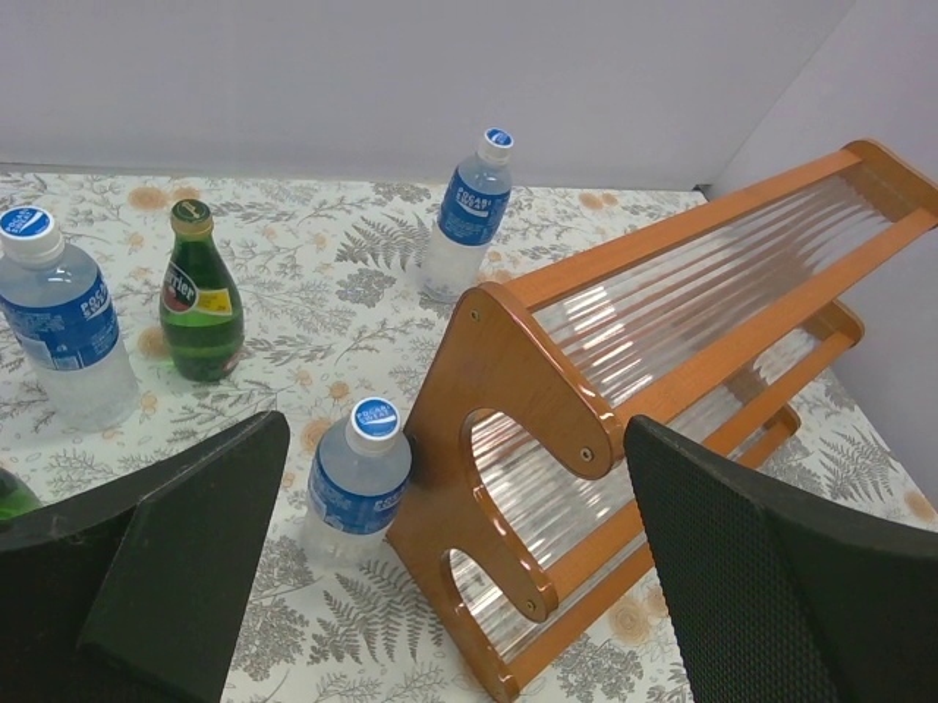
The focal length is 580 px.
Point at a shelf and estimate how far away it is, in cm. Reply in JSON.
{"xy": [513, 384], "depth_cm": 28.1}
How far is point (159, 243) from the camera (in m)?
0.613
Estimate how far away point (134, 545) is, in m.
0.082
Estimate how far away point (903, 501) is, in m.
0.706
